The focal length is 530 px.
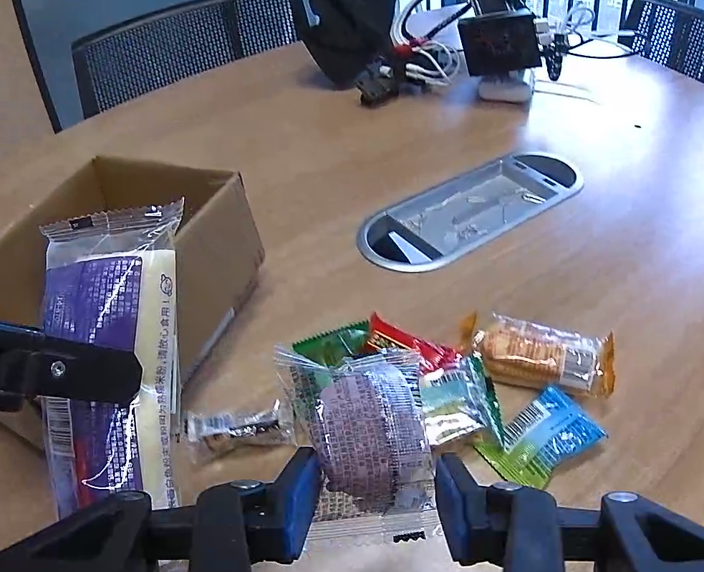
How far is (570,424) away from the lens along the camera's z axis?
11.04 inches

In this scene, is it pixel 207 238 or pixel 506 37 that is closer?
pixel 207 238

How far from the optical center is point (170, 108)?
72.8cm

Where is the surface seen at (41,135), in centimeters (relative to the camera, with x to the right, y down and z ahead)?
(-122.8, -61.8, 180.6)

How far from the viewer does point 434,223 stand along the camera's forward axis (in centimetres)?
46.1

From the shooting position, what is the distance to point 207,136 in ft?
2.092

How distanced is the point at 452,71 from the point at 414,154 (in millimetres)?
210

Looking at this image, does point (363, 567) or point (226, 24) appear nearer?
point (363, 567)

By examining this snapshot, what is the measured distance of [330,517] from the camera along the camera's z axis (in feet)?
0.437

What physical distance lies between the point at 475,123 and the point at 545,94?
5.82 inches

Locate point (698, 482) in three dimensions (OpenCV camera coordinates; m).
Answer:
(0.210, 0.115, 0.259)

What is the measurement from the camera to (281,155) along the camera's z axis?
577 millimetres

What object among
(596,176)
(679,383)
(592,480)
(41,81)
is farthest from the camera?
(41,81)

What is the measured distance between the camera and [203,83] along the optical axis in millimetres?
793

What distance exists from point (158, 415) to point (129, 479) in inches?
0.96

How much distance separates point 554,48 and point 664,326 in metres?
0.377

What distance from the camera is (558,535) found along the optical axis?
7.3cm

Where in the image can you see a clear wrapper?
(371, 425)
